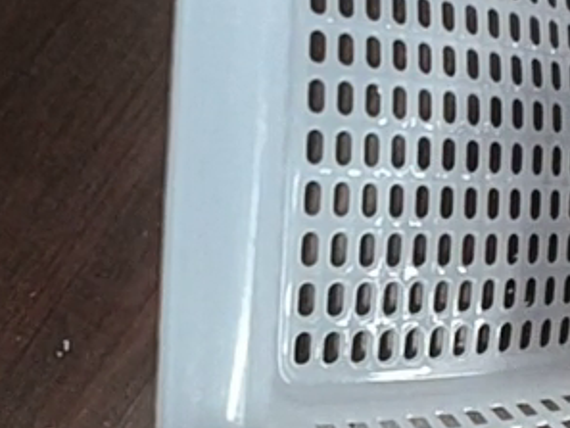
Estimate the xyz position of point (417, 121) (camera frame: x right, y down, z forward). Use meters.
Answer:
(0.044, -0.029, 0.208)

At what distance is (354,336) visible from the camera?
20.6 centimetres

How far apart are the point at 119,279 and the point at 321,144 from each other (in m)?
0.075

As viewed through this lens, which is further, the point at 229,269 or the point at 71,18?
the point at 71,18

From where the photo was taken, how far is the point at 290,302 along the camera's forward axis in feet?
0.655

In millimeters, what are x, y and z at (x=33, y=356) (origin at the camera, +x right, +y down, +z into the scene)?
(-76, 45, 185)

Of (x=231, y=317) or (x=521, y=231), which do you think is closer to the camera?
(x=231, y=317)

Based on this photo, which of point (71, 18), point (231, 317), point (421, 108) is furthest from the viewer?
point (421, 108)

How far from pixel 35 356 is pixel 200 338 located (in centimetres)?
12.3

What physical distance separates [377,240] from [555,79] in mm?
93

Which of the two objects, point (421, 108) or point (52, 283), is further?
point (421, 108)

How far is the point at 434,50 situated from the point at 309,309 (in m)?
0.094

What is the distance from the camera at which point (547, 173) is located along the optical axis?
0.730 ft

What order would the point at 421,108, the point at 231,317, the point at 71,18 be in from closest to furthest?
the point at 231,317, the point at 71,18, the point at 421,108

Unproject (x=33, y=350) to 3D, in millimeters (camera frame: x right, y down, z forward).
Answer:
(-76, 43, 185)

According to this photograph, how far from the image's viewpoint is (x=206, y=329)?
84mm

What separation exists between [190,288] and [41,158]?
119mm

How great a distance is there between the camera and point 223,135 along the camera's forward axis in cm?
8.5

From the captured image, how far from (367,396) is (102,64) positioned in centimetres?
13.3

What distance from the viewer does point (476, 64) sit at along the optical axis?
0.214m

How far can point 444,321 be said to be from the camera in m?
0.214

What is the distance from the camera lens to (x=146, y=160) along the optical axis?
19.2cm

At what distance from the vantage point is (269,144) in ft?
0.282
